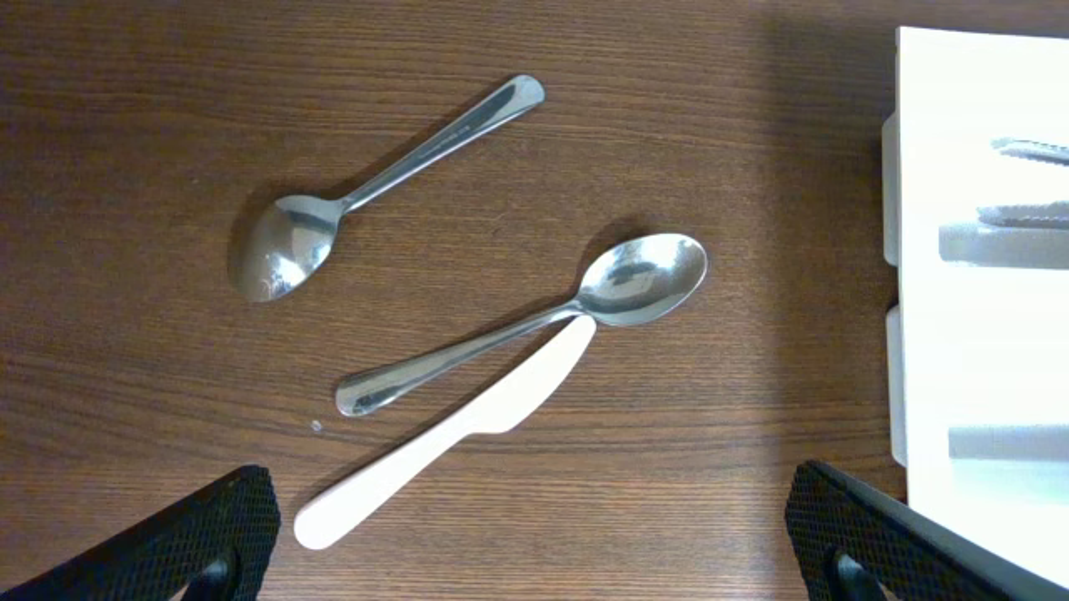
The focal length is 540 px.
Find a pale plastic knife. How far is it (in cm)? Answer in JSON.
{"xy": [495, 411], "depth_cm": 27.0}
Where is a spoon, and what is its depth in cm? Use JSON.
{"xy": [647, 274], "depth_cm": 27.8}
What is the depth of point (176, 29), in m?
0.287
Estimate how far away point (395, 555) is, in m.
0.263
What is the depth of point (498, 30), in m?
0.295
